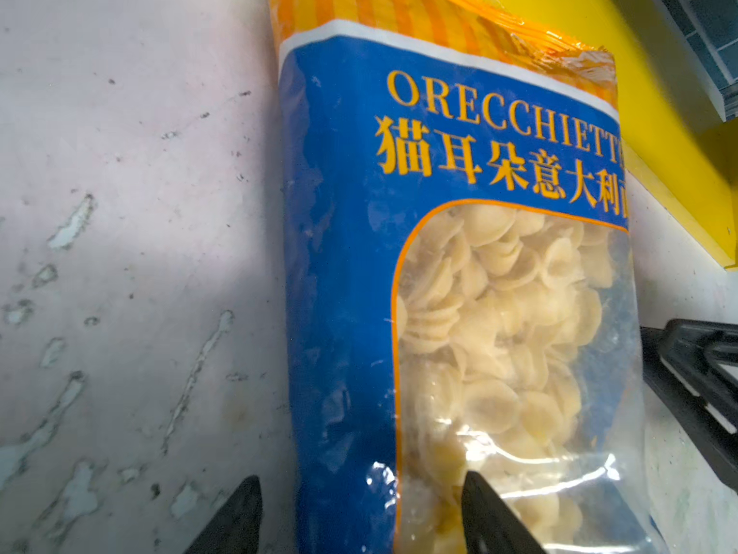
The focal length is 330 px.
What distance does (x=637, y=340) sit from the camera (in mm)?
135

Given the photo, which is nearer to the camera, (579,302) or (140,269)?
(140,269)

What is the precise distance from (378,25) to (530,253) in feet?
0.275

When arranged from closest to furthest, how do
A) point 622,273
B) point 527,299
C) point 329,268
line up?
point 329,268 → point 527,299 → point 622,273

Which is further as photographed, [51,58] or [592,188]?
[592,188]

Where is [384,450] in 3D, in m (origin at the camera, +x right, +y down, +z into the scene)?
(0.004, 0.041, 0.080)

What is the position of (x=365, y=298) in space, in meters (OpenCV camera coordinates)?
(-0.001, 0.006, 0.086)

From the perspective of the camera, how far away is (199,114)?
109 mm

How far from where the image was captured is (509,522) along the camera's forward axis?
0.224 ft

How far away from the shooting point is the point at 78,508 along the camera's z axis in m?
0.076

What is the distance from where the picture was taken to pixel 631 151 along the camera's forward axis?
28.3cm

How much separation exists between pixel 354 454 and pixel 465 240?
0.066m

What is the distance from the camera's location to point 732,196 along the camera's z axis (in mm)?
448

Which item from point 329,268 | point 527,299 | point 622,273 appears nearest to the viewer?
point 329,268

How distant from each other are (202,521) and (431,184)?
0.113 m

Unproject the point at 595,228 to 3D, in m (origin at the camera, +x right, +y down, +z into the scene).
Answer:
(0.086, -0.017, 0.128)

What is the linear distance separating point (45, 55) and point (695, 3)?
0.718 m

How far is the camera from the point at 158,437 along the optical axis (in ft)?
0.286

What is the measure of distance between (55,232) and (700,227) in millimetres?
518

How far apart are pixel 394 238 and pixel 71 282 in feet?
0.284

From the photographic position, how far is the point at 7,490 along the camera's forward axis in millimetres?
70

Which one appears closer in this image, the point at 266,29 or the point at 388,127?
the point at 388,127

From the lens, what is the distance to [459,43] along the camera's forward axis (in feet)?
0.382
